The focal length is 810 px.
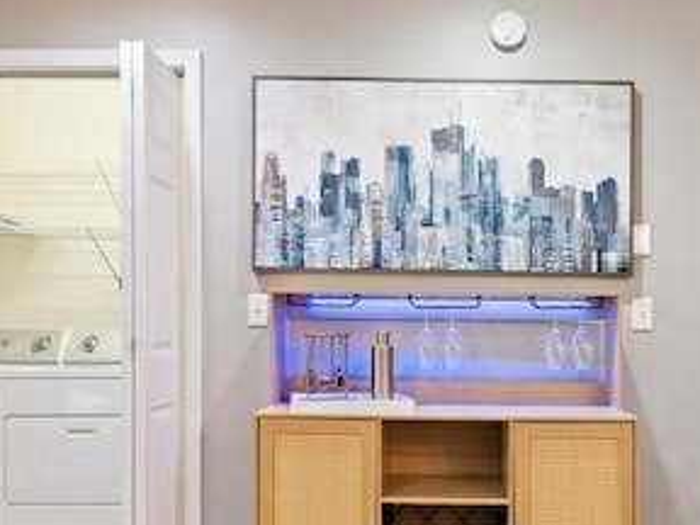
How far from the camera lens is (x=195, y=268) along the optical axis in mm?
3115

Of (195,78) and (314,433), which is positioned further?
(195,78)

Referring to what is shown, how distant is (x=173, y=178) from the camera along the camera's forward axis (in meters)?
3.10

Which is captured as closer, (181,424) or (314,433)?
(314,433)

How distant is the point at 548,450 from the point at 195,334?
1399 millimetres

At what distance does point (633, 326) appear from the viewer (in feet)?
9.49

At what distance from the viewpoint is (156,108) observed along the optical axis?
2.93m

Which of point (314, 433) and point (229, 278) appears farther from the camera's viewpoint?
point (229, 278)

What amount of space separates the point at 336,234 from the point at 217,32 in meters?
0.87

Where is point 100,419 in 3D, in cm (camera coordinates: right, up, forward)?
(-106, -69, 363)

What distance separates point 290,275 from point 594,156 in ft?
3.92

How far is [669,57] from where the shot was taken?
9.81 feet

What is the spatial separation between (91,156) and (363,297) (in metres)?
2.12

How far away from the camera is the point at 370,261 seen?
2988 millimetres

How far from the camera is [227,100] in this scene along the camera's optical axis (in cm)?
318

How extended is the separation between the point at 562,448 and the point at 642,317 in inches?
30.4

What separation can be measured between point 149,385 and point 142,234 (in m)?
0.49

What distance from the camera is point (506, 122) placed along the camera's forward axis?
2.99 metres

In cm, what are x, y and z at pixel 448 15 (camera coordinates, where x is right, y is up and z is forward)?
(38, 90, 311)

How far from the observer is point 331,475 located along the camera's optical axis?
98.0 inches

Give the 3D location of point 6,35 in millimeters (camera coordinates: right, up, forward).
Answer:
(-1235, 811, 3312)
